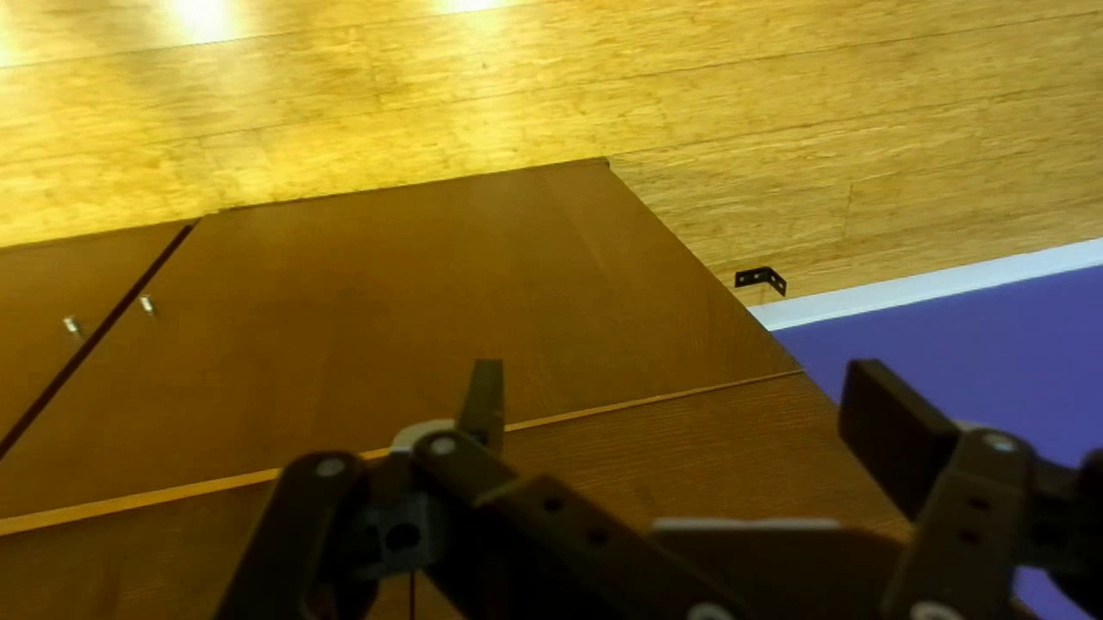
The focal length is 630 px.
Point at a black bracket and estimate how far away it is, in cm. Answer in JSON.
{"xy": [759, 276], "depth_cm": 147.3}
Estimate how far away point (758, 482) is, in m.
0.458
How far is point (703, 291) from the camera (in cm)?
71.3
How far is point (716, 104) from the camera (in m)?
1.248
